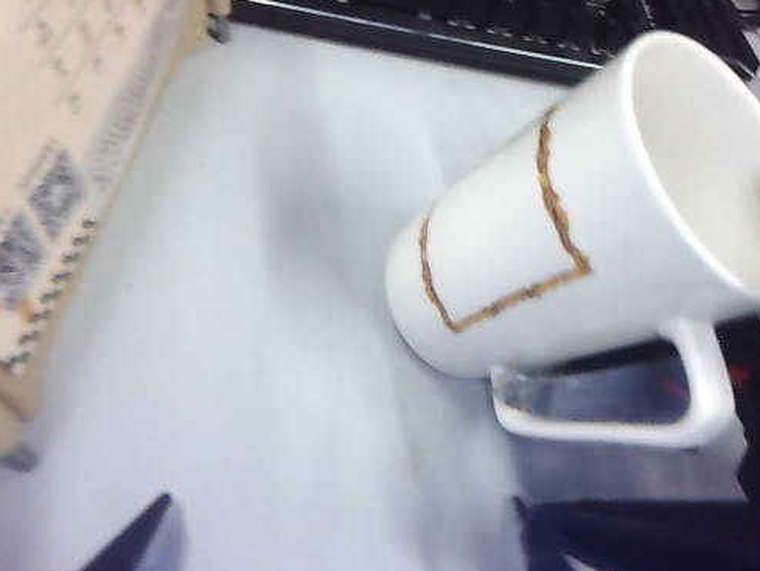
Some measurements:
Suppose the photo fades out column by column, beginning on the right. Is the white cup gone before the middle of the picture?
yes
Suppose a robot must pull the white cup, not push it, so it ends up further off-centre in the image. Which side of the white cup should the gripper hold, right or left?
right
